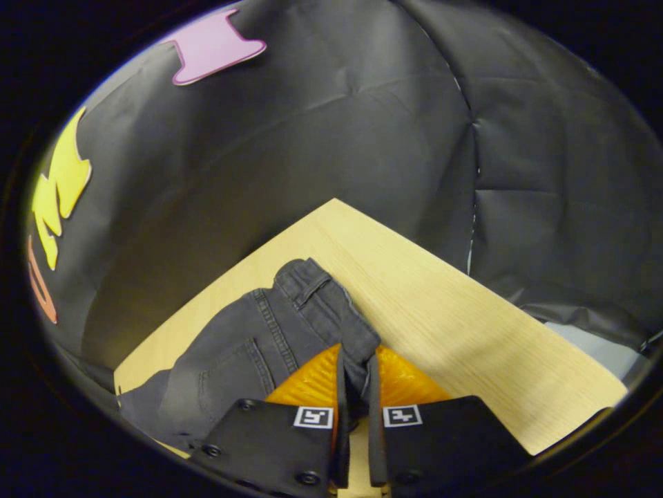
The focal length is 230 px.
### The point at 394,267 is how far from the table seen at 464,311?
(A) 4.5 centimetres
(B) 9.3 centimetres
B

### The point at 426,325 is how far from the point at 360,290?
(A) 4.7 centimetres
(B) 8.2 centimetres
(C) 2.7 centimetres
B

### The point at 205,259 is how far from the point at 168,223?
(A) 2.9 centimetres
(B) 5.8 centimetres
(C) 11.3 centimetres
C

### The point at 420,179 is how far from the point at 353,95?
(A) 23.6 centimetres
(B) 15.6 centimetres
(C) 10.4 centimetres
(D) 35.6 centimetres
A

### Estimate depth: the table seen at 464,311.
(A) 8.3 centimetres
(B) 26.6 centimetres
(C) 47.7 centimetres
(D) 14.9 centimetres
D

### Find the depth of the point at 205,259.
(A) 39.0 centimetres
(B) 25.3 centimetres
A

